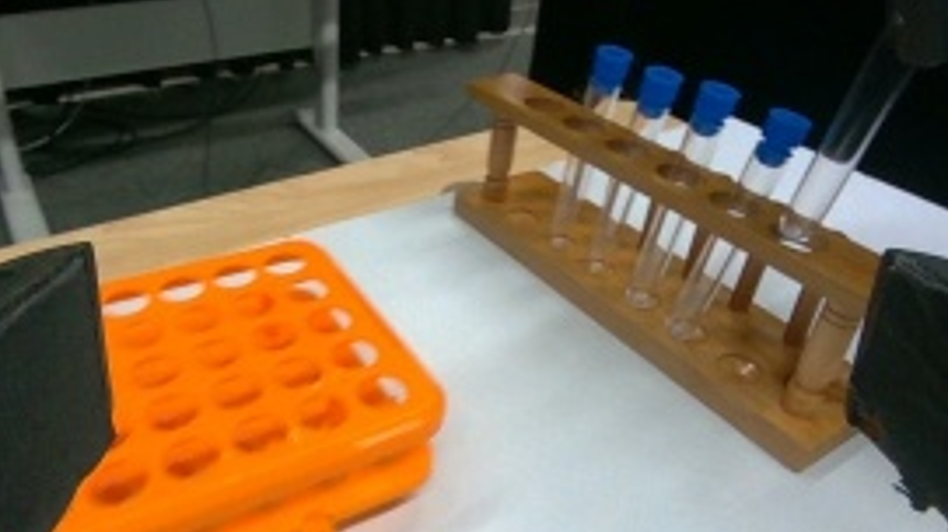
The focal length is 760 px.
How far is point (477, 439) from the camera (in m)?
0.315
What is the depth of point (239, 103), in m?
2.161
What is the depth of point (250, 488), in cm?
23.6
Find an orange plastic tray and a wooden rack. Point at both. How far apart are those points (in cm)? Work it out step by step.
Orange plastic tray: at (278, 404), depth ≈ 25.8 cm
Wooden rack: at (764, 369), depth ≈ 33.9 cm
Difference across the image ≈ 20.4 cm
Depth difference = 33.9 − 25.8 = 8.1 cm
Total distance = √(difference across the image² + depth difference²) = √(20.4² + 8.1²) = 21.9 cm
